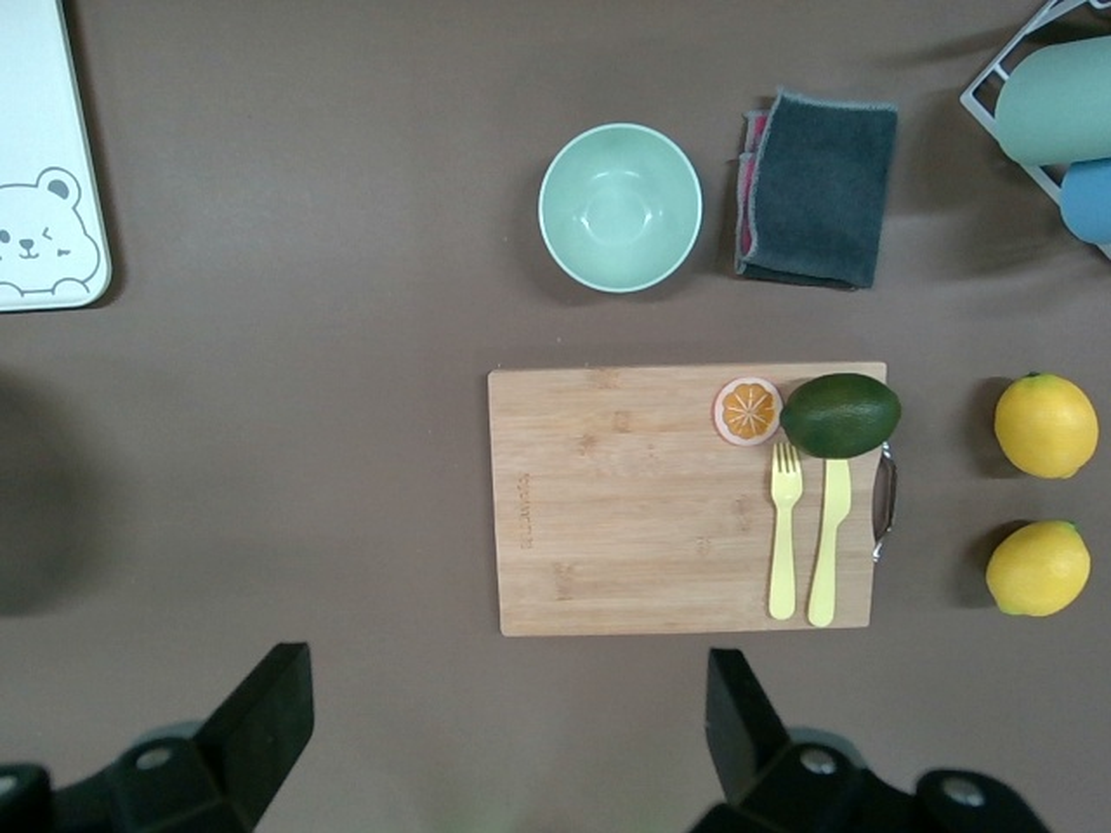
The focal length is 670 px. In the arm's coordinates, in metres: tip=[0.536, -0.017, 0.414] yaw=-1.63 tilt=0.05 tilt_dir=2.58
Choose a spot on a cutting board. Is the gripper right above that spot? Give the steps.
Cutting board: at (634, 519)
Spot straight below the gripper: (554, 412)
Gap right in the image ≈ 0.068 m
Gap up in the image ≈ -0.094 m
Image right, in the arm's axes = (cos(yaw), sin(yaw)) = (cos(-1.63), sin(-1.63)) = (-0.059, -0.998)
Image up, in the arm's axes = (-sin(yaw), cos(yaw)) = (0.998, -0.059)
Move = gap right × image right + gap up × image up = 0.068 × (-0.059, -0.998) + (-0.094) × (0.998, -0.059) = (-0.098, -0.062) m
Target = tip + move = (0.536, -0.017) + (-0.098, -0.062) = (0.438, -0.079) m
Length of the move = √((-0.098)² + (-0.062)²) = 0.116 m
Lined up (within 0.02 m)? 0.116 ≥ 0.02, so no
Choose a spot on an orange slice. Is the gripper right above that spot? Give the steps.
Orange slice: at (750, 403)
Spot straight below the gripper: (554, 412)
Gap right in the image ≈ 0.162 m
Gap up in the image ≈ 0.007 m
Image right, in the arm's axes = (cos(yaw), sin(yaw)) = (cos(-1.63), sin(-1.63)) = (-0.059, -0.998)
Image up, in the arm's axes = (-sin(yaw), cos(yaw)) = (0.998, -0.059)
Move = gap right × image right + gap up × image up = 0.162 × (-0.059, -0.998) + 0.007 × (0.998, -0.059) = (-0.003, -0.162) m
Target = tip + move = (0.536, -0.017) + (-0.003, -0.162) = (0.533, -0.179) m
Length of the move = √((-0.003)² + (-0.162)²) = 0.162 m
Lined up (within 0.02 m)? 0.162 ≥ 0.02, so no
